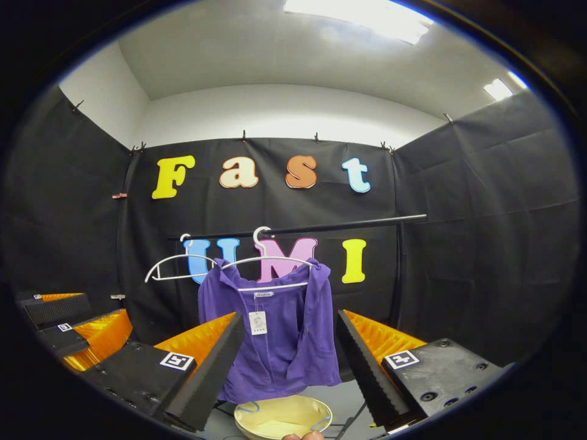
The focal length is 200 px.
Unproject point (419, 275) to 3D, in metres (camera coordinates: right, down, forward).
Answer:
(0.808, 0.397, 1.009)

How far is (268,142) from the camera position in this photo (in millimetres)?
1201

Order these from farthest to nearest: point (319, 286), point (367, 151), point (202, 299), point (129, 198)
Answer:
point (367, 151) > point (129, 198) > point (319, 286) > point (202, 299)

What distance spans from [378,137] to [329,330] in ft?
6.174

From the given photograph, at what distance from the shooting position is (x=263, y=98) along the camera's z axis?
5.377 ft

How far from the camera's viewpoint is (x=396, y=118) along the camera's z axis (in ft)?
6.171

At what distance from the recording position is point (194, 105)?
56.93 inches

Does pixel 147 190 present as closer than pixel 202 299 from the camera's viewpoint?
No

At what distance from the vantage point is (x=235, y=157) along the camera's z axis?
113.7 centimetres

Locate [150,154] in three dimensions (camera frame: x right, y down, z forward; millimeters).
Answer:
(-961, -511, 992)

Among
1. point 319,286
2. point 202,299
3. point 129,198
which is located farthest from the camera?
point 129,198

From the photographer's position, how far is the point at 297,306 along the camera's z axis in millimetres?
570

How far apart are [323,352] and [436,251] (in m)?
0.917

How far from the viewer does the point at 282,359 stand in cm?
54.4

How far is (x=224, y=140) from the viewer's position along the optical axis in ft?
3.768

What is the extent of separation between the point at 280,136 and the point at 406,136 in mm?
1589

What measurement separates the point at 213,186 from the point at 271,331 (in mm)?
914

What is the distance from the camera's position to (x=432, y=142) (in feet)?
3.306

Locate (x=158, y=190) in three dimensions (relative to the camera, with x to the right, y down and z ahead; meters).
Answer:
(-0.818, -0.211, 0.971)

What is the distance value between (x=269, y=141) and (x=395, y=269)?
4.185 ft

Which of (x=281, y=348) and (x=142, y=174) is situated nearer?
(x=281, y=348)

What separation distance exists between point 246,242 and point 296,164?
2.073 ft
